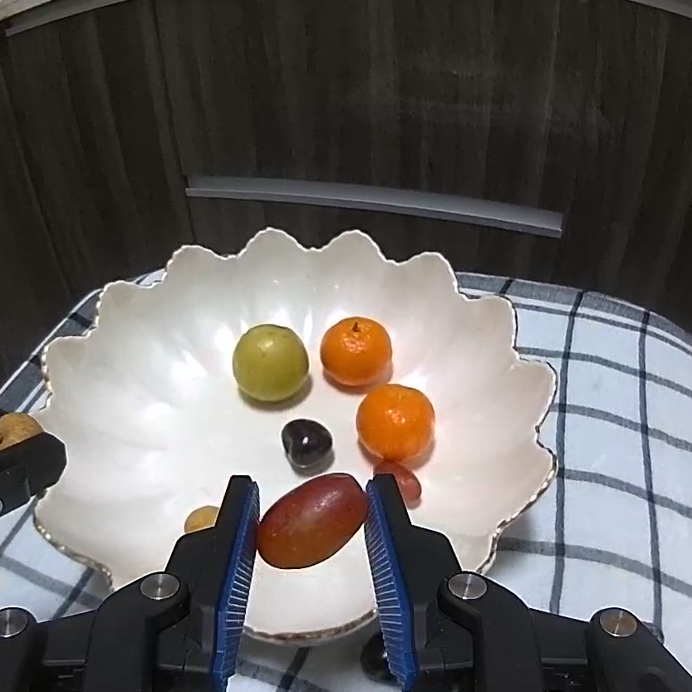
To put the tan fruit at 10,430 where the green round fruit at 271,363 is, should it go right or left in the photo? right
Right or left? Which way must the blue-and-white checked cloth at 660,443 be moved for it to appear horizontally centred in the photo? left
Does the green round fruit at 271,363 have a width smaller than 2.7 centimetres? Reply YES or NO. NO
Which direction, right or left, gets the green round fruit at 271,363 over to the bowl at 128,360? left
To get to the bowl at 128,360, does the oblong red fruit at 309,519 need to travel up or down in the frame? up
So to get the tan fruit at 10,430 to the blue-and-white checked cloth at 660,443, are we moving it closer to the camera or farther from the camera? farther
